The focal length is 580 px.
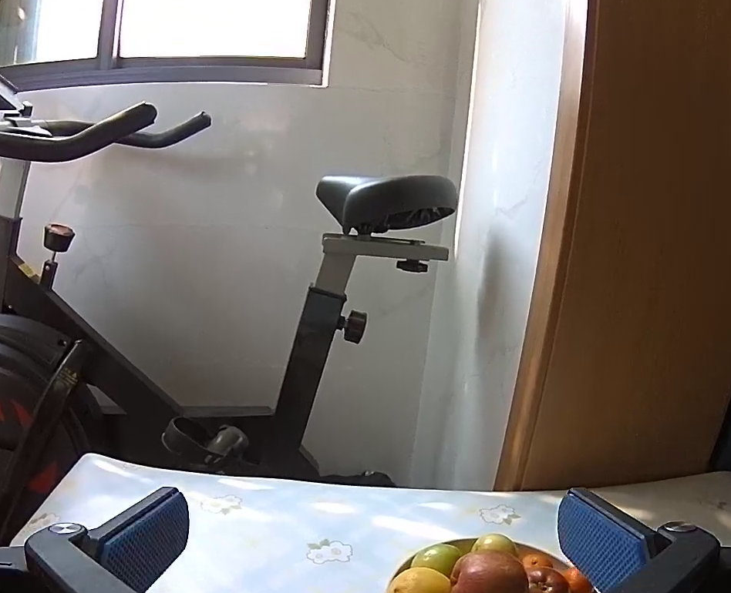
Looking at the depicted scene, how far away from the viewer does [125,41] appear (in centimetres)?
117.3

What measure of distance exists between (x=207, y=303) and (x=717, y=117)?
100.7 centimetres

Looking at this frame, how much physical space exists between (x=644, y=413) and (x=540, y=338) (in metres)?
0.186

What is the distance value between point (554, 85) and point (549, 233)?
0.192 meters

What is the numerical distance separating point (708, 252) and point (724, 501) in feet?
1.077

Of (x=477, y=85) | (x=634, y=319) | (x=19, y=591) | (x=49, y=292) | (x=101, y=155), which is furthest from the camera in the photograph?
(x=101, y=155)

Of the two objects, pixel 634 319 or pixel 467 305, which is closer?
pixel 634 319

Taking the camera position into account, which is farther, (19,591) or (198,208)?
(198,208)

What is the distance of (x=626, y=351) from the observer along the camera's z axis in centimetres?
64.1

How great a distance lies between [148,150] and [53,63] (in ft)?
1.243

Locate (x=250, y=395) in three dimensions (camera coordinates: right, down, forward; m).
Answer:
(-0.257, 0.218, 1.256)

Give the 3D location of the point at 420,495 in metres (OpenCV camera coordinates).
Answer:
(0.063, 0.228, 0.634)

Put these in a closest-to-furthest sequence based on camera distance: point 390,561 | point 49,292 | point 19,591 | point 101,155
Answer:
point 19,591 → point 390,561 → point 49,292 → point 101,155

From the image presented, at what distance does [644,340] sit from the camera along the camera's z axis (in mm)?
639

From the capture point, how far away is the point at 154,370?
1.221 metres

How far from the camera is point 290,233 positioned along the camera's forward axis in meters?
1.179

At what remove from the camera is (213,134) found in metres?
1.111

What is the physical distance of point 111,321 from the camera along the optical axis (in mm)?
1185

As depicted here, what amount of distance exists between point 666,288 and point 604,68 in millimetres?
267

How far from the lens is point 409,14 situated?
107.5cm

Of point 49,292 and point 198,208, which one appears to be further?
point 198,208

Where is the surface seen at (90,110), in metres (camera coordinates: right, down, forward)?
(-0.569, -0.401, 1.067)

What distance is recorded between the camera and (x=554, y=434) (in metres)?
0.665
